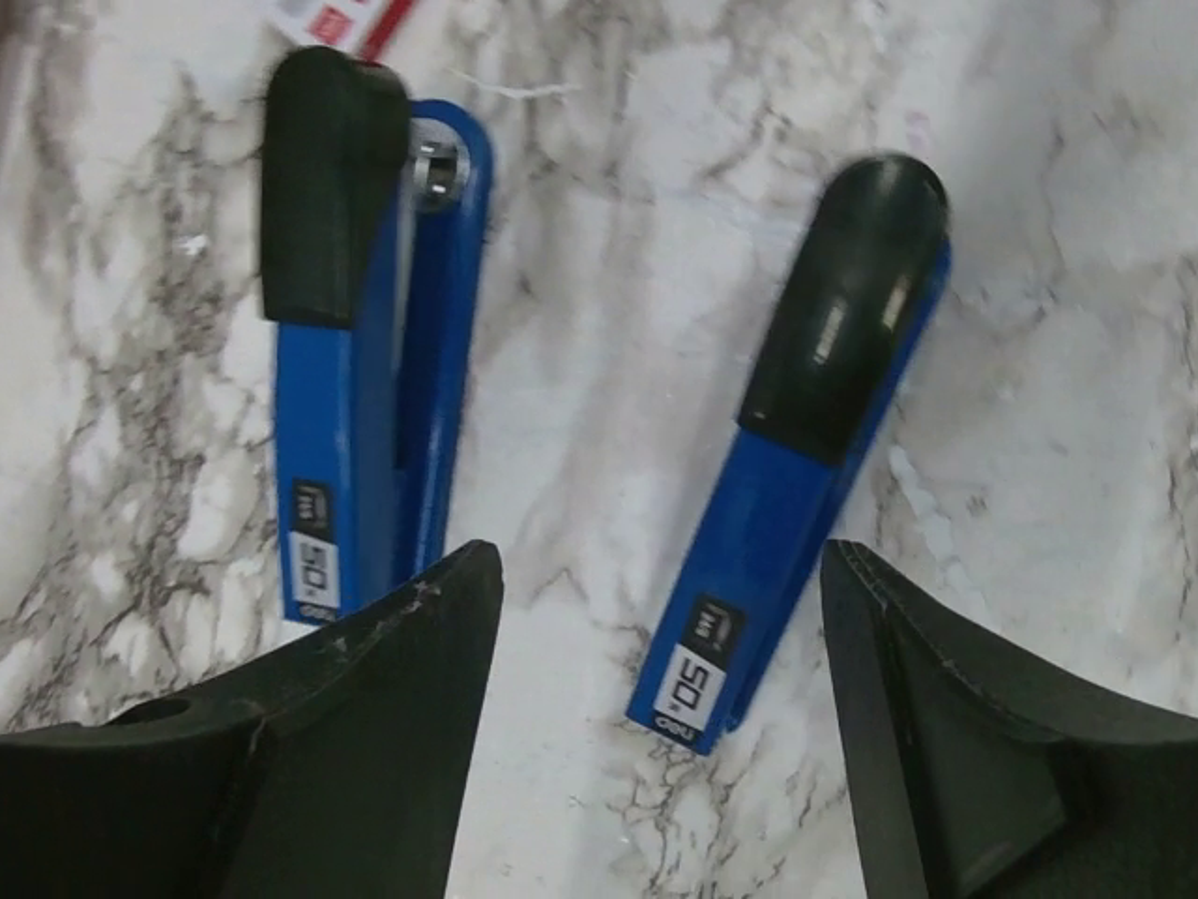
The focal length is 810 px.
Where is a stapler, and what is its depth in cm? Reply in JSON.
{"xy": [373, 158], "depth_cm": 18.9}
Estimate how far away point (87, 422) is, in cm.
26.5
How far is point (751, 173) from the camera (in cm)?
22.5
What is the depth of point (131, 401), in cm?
26.1
